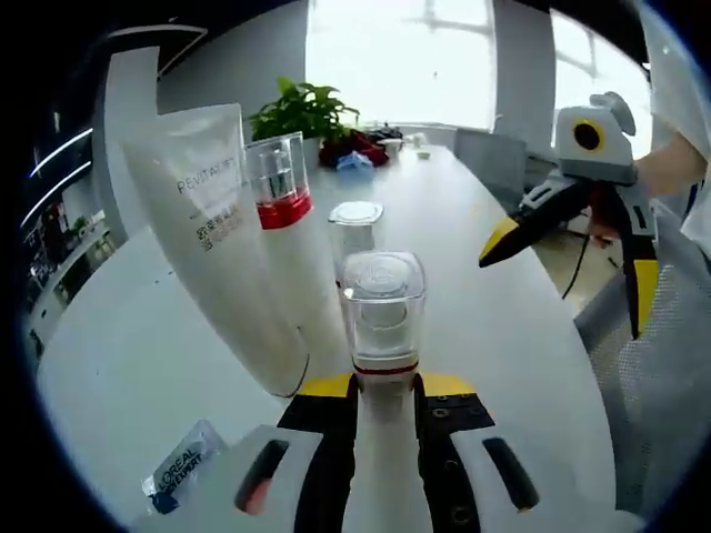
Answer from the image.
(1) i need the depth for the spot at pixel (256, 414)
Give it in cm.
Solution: That's 13.8 cm.
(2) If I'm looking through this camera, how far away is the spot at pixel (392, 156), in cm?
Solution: About 94.0 cm.
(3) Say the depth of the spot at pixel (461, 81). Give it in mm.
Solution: 1474 mm or so.
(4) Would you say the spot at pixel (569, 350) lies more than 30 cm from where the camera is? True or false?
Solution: False
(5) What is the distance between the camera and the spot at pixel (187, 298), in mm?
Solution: It's roughly 239 mm from the lens.
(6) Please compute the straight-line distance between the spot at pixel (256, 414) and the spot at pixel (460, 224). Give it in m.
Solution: Roughly 0.393 m in a straight line.
